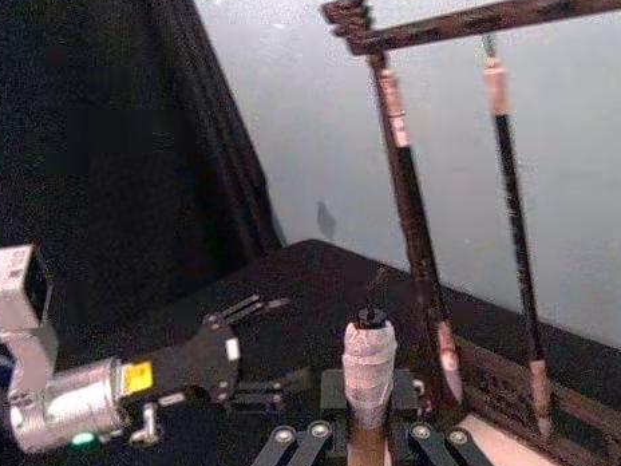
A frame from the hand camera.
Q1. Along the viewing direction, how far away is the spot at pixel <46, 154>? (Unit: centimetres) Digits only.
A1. 88.5

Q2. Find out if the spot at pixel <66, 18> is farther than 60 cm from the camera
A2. Yes.

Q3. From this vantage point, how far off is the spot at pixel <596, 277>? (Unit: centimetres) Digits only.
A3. 48.3

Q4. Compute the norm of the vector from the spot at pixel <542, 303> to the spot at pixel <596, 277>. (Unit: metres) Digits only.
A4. 0.084

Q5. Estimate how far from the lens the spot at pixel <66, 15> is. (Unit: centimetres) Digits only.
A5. 87.4

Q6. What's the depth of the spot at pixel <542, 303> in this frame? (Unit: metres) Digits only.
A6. 0.558

